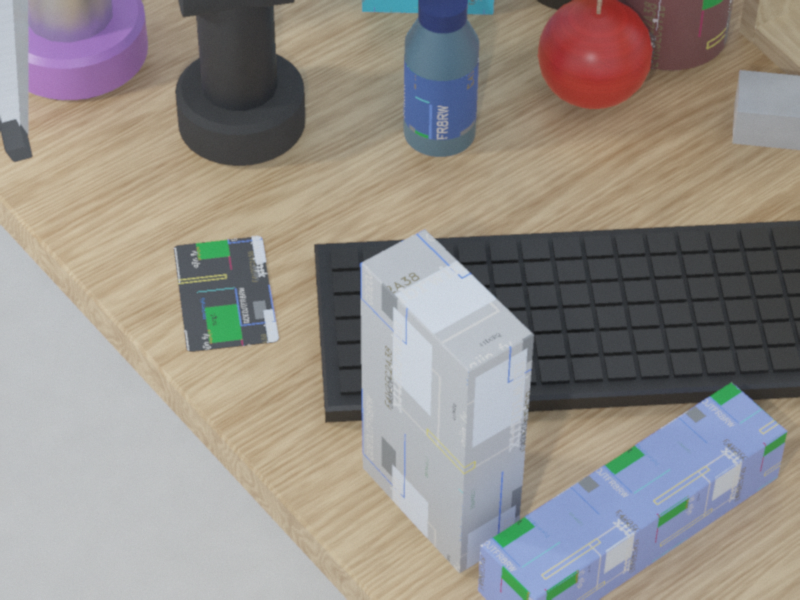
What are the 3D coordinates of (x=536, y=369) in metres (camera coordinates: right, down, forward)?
(0.078, 0.040, 1.286)

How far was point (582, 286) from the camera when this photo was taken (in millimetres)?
1325

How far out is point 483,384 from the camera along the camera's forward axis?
43.26 inches

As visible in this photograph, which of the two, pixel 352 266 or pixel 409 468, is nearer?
pixel 409 468

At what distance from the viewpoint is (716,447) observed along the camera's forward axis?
3.976 ft

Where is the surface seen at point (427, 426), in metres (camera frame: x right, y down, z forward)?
(0.014, 0.065, 1.154)

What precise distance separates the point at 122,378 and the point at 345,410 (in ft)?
3.951

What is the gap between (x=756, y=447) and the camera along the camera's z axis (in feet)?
3.977

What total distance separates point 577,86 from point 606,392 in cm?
23.2

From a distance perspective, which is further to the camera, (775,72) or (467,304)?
(775,72)

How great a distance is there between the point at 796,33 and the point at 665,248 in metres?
0.222

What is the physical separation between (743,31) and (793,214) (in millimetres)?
167

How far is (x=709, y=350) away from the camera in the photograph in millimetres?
1296

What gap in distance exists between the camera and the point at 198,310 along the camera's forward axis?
1.332m

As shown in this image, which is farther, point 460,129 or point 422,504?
point 460,129

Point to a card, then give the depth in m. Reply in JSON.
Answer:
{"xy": [225, 294], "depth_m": 1.341}

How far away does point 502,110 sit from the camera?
1.450 meters

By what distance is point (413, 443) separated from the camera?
1179 mm
